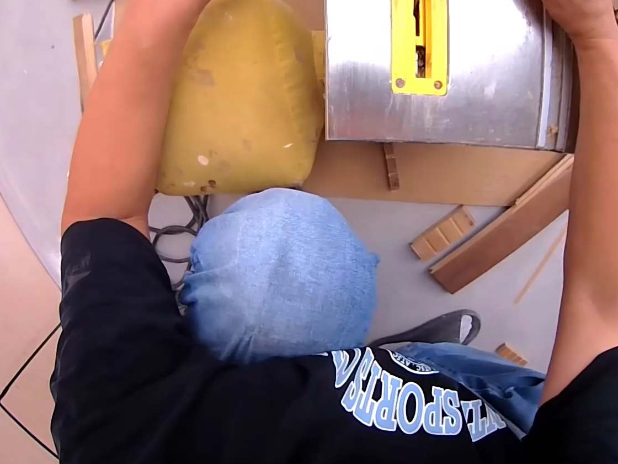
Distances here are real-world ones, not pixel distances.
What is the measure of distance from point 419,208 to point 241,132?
0.388m

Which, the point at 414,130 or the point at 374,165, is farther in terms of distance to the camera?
the point at 374,165

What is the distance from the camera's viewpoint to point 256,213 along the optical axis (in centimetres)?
23.6

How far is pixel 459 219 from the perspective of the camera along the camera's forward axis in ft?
1.933

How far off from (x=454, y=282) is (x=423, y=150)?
0.280 meters

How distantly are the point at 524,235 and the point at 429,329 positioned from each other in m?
0.283

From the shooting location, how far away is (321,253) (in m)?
0.216

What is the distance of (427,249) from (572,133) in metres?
0.395

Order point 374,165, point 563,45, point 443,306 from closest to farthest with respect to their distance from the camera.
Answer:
point 563,45 → point 374,165 → point 443,306

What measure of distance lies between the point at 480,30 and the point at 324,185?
389mm

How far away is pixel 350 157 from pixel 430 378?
1.252ft

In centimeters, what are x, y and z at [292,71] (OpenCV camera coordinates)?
(-1.8, -16.6, 32.8)

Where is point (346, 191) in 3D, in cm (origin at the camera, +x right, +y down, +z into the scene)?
(6.6, -7.0, 58.8)

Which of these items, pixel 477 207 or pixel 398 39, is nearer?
pixel 398 39

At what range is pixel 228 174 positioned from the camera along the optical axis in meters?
0.363

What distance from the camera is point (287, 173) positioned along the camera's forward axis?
36.8cm

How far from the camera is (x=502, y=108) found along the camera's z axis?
257mm

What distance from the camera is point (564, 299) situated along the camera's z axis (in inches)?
10.34

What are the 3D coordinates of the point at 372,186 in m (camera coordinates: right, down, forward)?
(0.108, -0.077, 0.577)

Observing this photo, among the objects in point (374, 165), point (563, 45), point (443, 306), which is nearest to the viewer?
point (563, 45)

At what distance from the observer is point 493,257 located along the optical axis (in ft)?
2.006

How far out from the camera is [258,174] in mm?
365

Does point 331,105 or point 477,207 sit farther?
point 477,207
